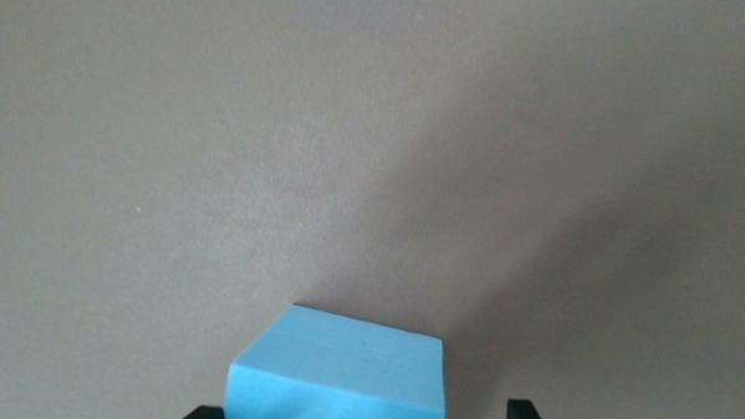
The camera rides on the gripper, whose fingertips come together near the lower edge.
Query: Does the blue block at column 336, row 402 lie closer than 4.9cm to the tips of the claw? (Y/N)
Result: Y
